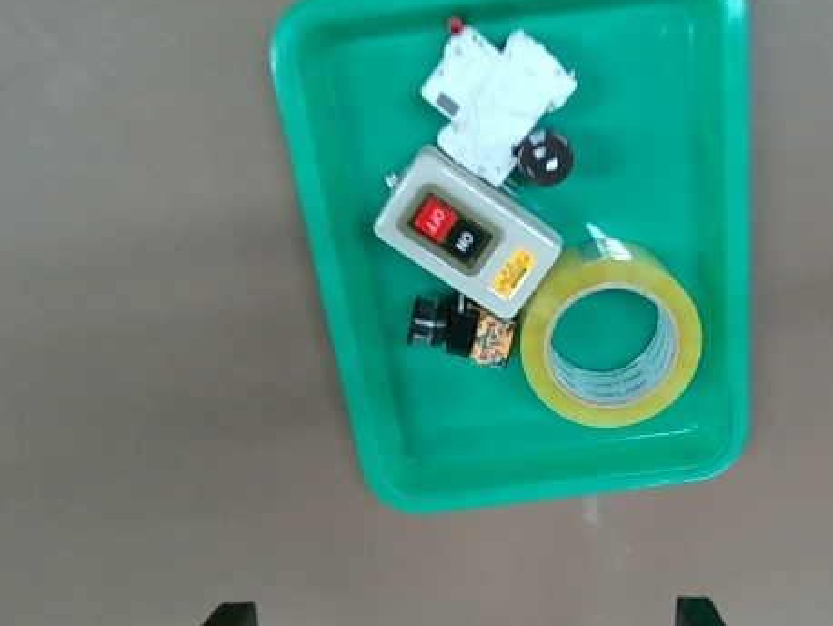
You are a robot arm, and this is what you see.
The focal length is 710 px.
Operator: Which one would leave more free room on a small plate if set down on it, the tray at (x=455, y=434) or the tape?
Robot: the tape
Operator: Suppose the right arm holds the tray at (x=455, y=434) and the left arm holds the tape, each across its width. Which arm has its fingers closer together, left arm or right arm?
Robot: left arm
Operator: If the image were rotated a full 360 degrees, which side would the tape be on, left or right?
Robot: right
Operator: From which side should air be blown at the tape to move it toward the photo's middle, right or left?
Robot: right
